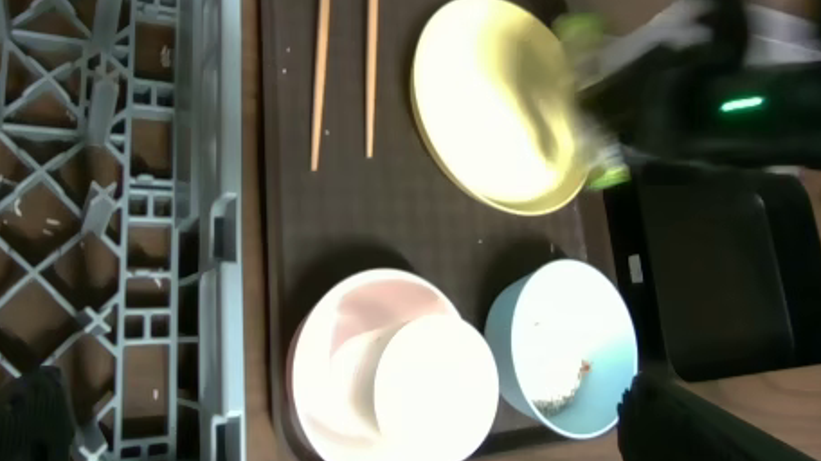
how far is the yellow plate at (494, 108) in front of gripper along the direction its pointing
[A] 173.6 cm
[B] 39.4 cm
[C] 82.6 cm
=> [B]
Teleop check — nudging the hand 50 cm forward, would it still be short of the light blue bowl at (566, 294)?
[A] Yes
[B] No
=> [B]
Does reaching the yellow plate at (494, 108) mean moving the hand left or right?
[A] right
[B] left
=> [A]
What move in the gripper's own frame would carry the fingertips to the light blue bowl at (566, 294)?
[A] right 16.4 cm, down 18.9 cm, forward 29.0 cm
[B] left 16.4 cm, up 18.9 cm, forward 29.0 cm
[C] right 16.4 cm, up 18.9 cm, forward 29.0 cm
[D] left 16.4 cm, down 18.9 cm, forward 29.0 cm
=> [A]
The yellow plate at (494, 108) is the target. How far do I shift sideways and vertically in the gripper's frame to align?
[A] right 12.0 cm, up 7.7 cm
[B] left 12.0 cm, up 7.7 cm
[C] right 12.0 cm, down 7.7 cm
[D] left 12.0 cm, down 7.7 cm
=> [C]
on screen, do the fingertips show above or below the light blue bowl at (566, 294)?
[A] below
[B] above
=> [A]
